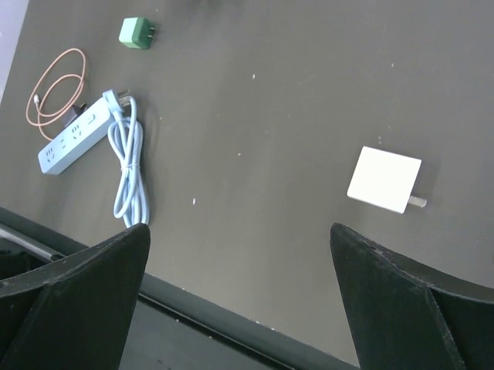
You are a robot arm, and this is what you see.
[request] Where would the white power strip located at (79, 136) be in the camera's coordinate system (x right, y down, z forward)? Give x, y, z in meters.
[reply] -0.270, -0.082, 0.485
